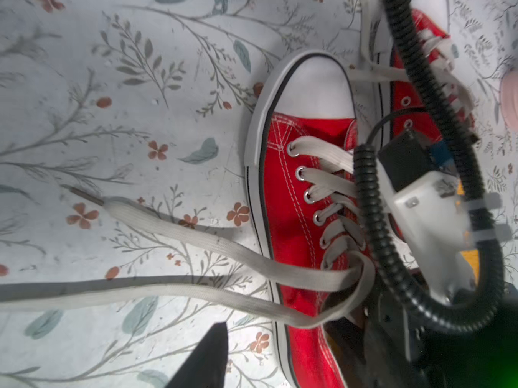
Input: How should the TCP move, along its own three axes, to reach the shoe at (303, 131) (millimeters)?
Output: 7 right, 42 up, 113 forward
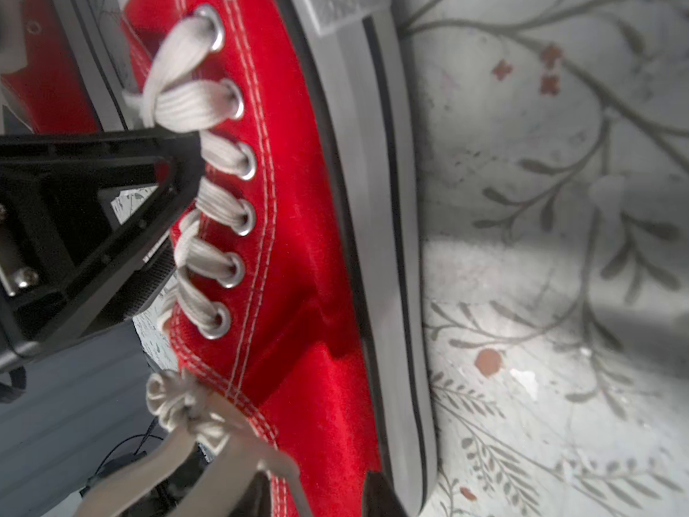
Input: How should the TCP move, along its own three axes, to reach the red shoe at (296, 300) (millimeters)?
Output: 8 left, 30 up, 36 forward
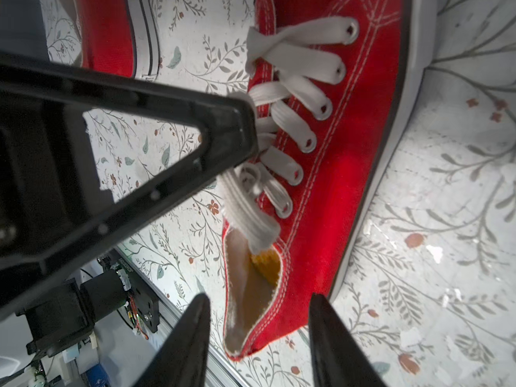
Input: How should the TCP move, along its own three axes, to reach the red shoe at (332, 122) (millimeters)?
Output: 32 right, 48 up, 54 forward
